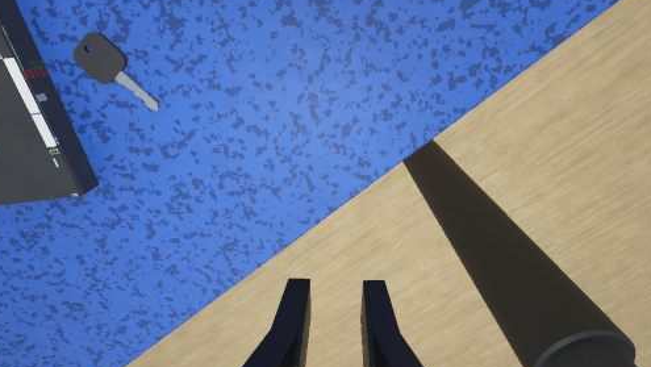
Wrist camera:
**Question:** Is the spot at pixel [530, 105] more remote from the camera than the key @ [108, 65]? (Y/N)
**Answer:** Y

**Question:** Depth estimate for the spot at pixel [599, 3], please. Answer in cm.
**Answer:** Approximately 18 cm

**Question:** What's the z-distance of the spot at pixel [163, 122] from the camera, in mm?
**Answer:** Approximately 212 mm

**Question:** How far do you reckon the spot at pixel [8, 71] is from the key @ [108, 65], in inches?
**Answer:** Approximately 2 in

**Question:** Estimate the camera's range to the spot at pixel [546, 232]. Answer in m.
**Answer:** Approximately 1.30 m

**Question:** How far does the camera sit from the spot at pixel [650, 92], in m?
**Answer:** Approximately 1.07 m

